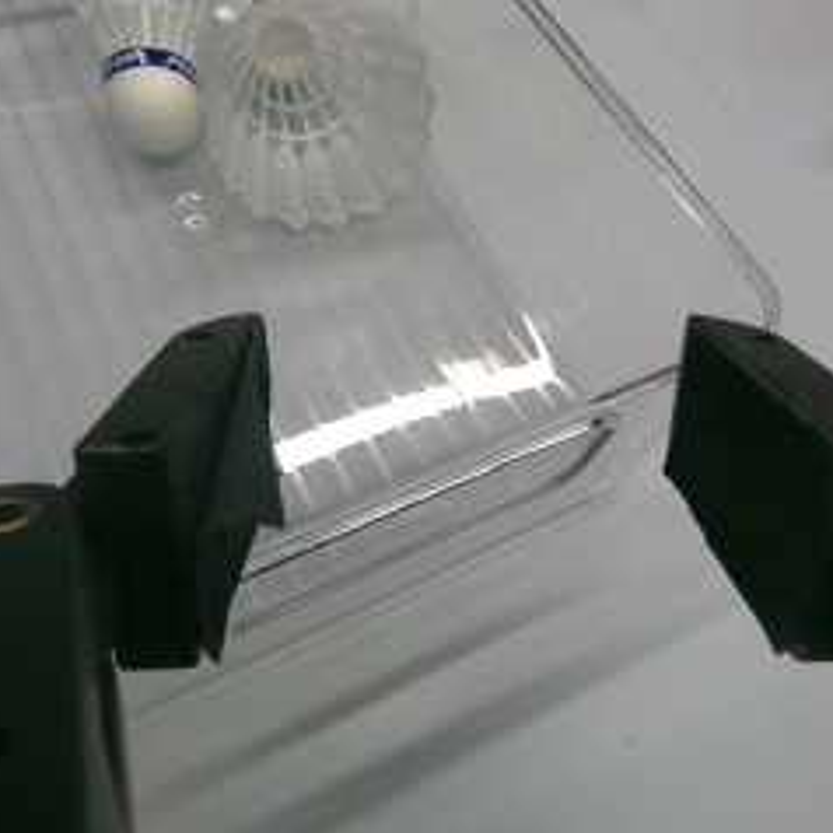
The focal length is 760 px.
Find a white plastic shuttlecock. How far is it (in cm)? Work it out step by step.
Position in the image: (316, 92)
Endpoints: (211, 115), (428, 115)
Apparent size = 428 - 211 = 217 px
True size ≈ 6.2 cm
Distance = focal length * true size / apparent size = 760 * 6.2 / 217 = 21.7 cm
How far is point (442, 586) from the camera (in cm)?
18.4
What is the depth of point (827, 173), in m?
0.281
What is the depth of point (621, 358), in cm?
22.5
